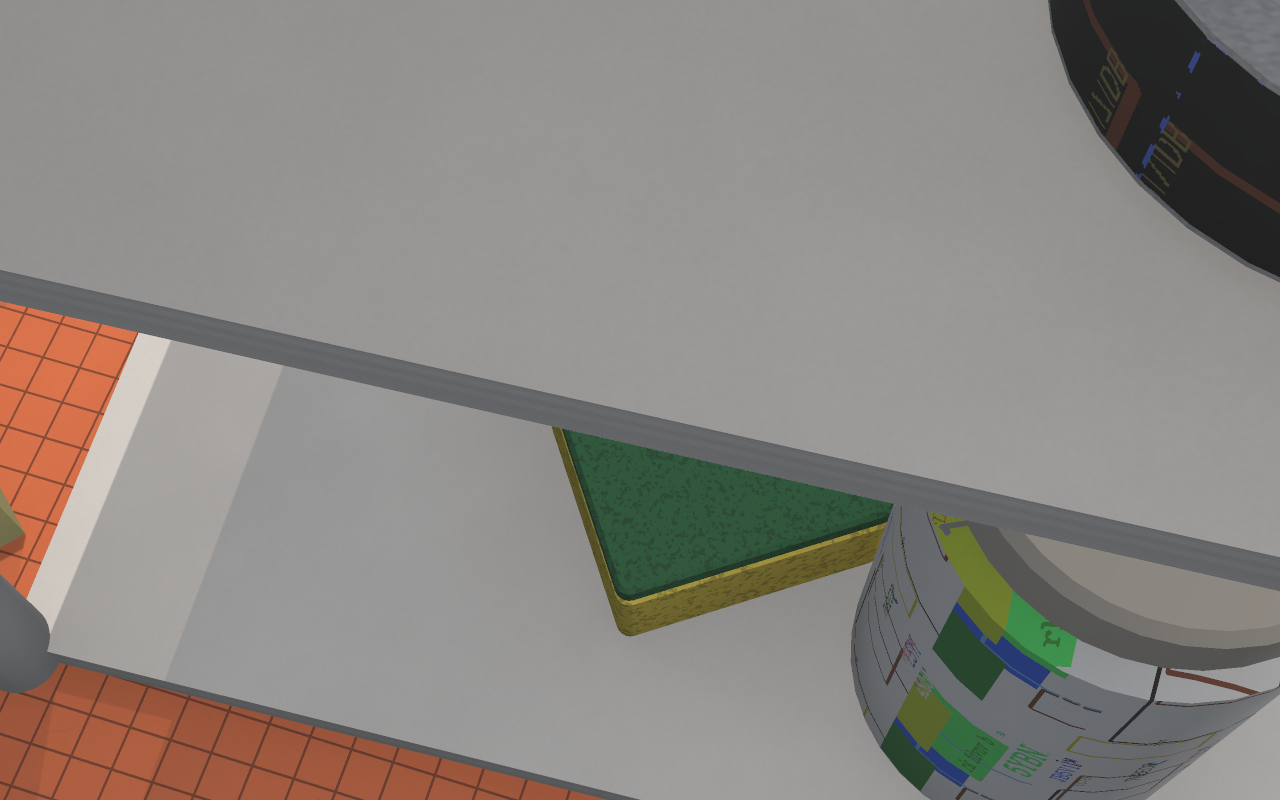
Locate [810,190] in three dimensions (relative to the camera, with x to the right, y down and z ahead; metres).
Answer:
(0.019, -0.024, 0.191)

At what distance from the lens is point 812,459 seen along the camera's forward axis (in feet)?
0.589

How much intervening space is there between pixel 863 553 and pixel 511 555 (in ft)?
0.258

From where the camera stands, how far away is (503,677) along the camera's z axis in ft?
1.209

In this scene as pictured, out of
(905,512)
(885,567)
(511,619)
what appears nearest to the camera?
(905,512)

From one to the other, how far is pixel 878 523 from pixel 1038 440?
177 mm

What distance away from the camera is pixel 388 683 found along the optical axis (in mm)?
368

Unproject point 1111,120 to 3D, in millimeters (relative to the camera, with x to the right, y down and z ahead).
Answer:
(52, -31, 186)

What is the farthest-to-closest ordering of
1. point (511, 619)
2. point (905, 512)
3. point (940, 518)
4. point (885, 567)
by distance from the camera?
point (511, 619), point (885, 567), point (905, 512), point (940, 518)

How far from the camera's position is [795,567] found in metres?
0.363

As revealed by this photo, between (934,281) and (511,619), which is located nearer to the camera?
(934,281)

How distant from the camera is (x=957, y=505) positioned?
0.181m

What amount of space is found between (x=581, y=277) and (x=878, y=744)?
0.649ft

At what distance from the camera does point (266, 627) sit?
1.225ft

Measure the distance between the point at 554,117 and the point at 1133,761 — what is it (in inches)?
6.37

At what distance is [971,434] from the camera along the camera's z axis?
0.179 m

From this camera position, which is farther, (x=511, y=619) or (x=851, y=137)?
(x=511, y=619)

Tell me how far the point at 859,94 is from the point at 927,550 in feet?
0.325

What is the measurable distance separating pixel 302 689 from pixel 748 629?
0.323ft

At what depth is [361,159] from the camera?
7.62 inches

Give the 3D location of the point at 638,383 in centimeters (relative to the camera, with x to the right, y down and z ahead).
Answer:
(0.0, -0.2, 18.1)

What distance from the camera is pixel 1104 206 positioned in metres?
0.190

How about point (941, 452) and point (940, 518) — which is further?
point (940, 518)
